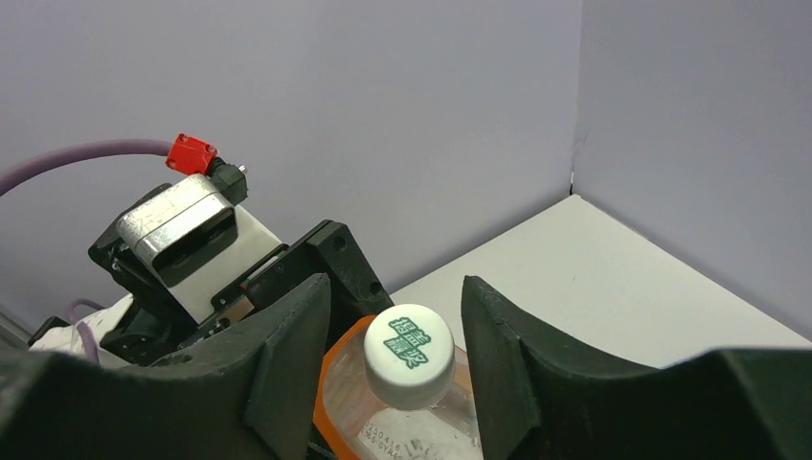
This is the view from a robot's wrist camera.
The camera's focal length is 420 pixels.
The distance separating the bottle from the fingertips is 4.2cm.
Seen from the wrist camera, the white cap is offset from the fingertips by 0.5cm to the right.
Along the camera's viewing axis, the white cap is 13.3cm out.
